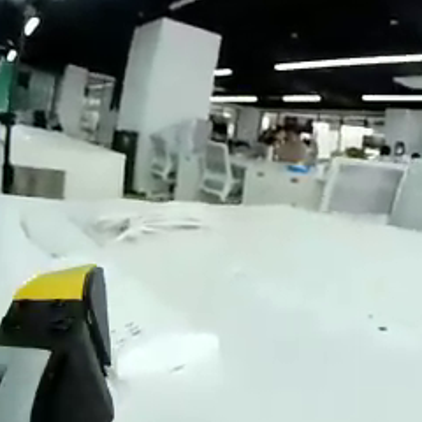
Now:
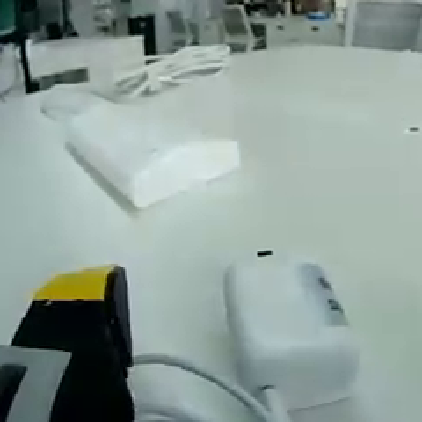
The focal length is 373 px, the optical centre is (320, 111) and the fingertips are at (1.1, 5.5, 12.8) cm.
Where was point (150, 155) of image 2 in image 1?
[130, 337]
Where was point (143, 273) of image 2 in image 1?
out of view
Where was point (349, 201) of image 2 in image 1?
[318, 407]
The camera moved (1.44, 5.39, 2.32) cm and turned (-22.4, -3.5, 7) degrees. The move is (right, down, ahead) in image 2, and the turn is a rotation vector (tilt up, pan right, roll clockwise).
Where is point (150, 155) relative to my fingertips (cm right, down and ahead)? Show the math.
Same point in image 1: (130, 337)
Lens distortion: too large to triangulate
Depth by eye ≈ 23.3 cm
Right of the camera ≈ -11.6 cm
Down from the camera ≈ 3.0 cm
Offset = (right, down, depth) − fingertips = (-11.6, 3.0, 23.3) − (1.1, 5.5, 12.8) = (-12.7, -2.5, 10.5) cm
Between the fingers? no
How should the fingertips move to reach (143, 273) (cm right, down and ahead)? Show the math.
Same point in image 1: out of view, so can't triangulate
Depth by eye ≈ 16.1 cm
Right of the camera ≈ -9.0 cm
Down from the camera ≈ 8.3 cm
Offset = (right, down, depth) − fingertips = (-9.0, 8.3, 16.1) − (1.1, 5.5, 12.8) = (-10.1, 2.8, 3.3) cm
Between the fingers? no
